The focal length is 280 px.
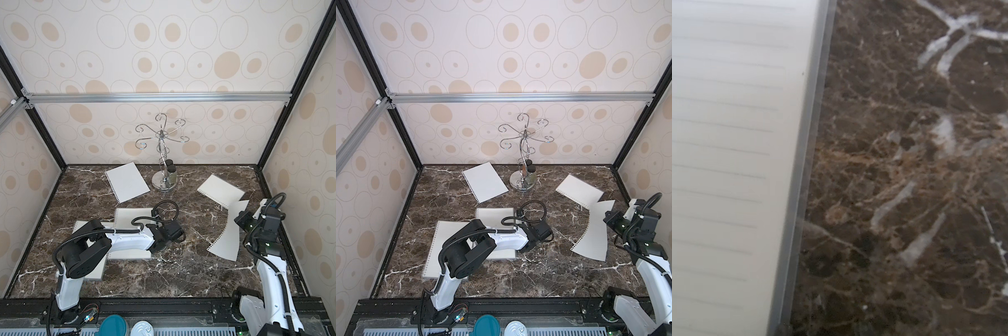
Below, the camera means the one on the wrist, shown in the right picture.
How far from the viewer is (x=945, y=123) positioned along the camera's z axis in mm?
117

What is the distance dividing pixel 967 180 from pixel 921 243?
0.029 m

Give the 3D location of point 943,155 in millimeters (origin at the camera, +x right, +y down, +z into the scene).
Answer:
(40, -4, 113)

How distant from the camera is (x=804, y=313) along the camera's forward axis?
0.319ft

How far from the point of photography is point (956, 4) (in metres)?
0.131

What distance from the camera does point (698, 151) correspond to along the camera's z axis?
0.363 feet

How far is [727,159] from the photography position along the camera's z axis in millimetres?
110

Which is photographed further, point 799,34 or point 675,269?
point 799,34

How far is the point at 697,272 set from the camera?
9.9cm

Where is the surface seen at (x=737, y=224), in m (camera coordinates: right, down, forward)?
(-0.040, 0.021, 0.104)

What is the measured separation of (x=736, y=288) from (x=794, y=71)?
86 millimetres

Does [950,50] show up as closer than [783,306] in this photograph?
No

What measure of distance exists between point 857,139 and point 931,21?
0.201ft

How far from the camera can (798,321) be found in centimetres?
9.6

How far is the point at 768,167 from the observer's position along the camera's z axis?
0.110 meters

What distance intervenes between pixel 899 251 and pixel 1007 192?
47mm

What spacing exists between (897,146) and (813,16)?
67 mm

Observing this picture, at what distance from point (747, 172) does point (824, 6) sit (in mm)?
79

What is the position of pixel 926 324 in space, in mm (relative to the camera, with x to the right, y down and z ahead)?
(30, 51, 97)

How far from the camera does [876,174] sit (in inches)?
4.37
